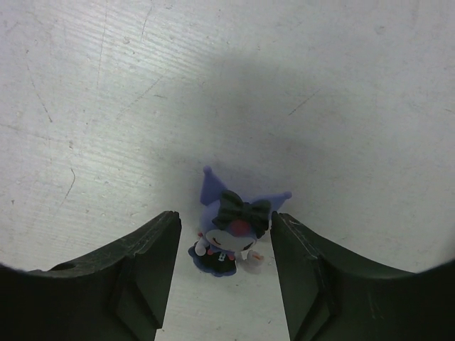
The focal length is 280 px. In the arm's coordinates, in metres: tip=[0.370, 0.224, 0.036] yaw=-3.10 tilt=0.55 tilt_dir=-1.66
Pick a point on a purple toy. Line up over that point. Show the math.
Purple toy: pixel (234, 223)
Going straight down, the gripper lands at: (220, 204)
Error right in the picture ≈ 0.007 m
Error up in the picture ≈ -0.007 m
Picture right, in the arm's axes = (cos(yaw), sin(yaw)) = (cos(-3.10), sin(-3.10)) = (-0.999, -0.042)
Picture up, in the arm's axes = (-sin(yaw), cos(yaw)) = (0.042, -0.999)
Move = error right × picture right + error up × picture up = 0.007 × (-0.999, -0.042) + (-0.007) × (0.042, -0.999) = (-0.007, 0.007) m
Target = tip + move = (0.370, 0.224) + (-0.007, 0.007) = (0.363, 0.231) m
Distance to move = √((-0.007)² + 0.007²) = 0.010 m
Lined up before moving (within 0.02 m)? 0.010 < 0.02, so yes
